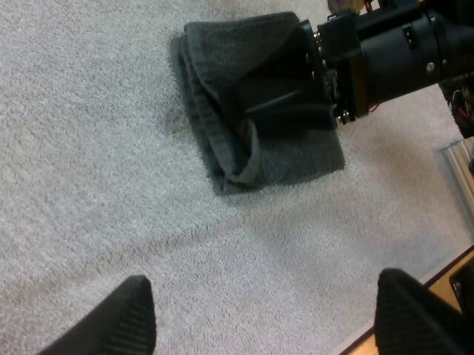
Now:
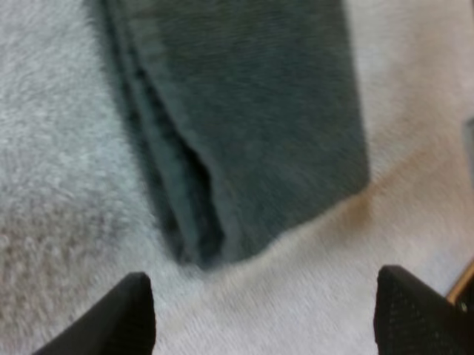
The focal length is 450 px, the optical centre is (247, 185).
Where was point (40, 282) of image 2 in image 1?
[151, 189]
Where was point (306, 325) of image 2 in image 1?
[310, 256]
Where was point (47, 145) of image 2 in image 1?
[153, 127]
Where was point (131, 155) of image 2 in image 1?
[193, 137]
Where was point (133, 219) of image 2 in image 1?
[195, 168]
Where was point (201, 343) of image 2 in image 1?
[238, 245]
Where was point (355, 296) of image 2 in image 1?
[348, 249]
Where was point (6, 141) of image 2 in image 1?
[135, 123]
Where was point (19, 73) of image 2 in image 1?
[140, 94]
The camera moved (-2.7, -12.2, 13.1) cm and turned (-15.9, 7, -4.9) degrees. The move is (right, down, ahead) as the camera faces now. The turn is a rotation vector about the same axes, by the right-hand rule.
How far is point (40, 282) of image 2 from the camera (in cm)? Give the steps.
Same point in image 1: (151, 189)
Lens distortion: small
Without the rotation = (151, 189) rotated by (15.9, -7, 4.9) degrees = (92, 47)
Shift in y = 47 - 282 = -235 px
Pixels from centre = 47 - 185 = -138 px
Depth = (focal length * move down - pixels from centre * move ahead) / shift = (450 * (-12.2) - (-138) * 13.1) / (-235) = (-5490 - (-1807.8)) / (-235) = -3682.2 / (-235) = 15.7 cm
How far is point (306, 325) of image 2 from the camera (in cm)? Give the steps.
Same point in image 1: (310, 256)
Lens distortion: small
Without the rotation = (310, 256) rotated by (15.9, -7, 4.9) degrees = (253, 133)
Shift in y = 133 - 325 = -192 px
Pixels from centre = 133 - 185 = -52 px
Depth = (focal length * move down - pixels from centre * move ahead) / shift = (450 * (-12.2) - (-52) * 13.1) / (-192) = (-5490 - (-681.2)) / (-192) = -4808.8 / (-192) = 25.0 cm
